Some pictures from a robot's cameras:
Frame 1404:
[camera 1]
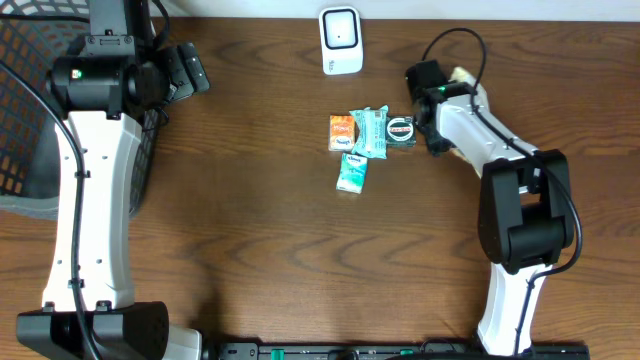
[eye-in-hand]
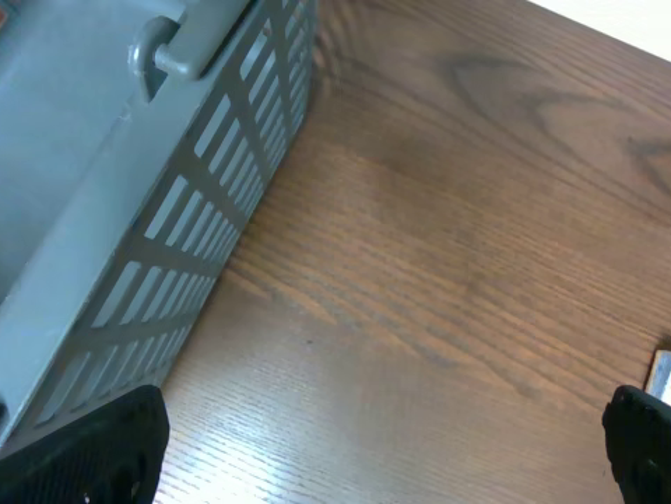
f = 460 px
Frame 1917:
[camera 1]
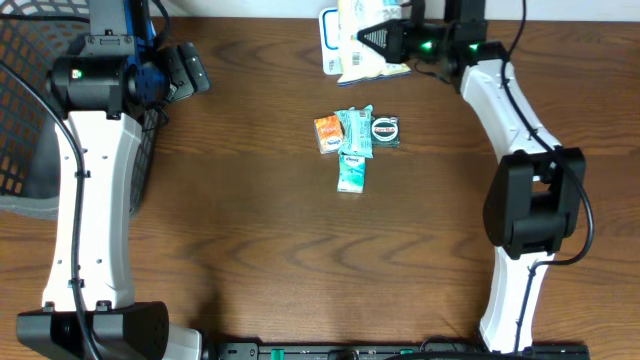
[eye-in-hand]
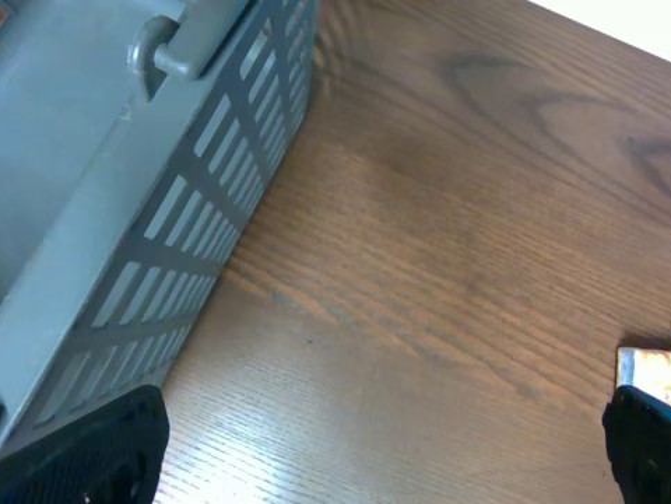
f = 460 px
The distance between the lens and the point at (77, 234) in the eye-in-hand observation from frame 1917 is 0.139 meters.
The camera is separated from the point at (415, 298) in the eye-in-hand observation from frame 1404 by 0.381 meters.
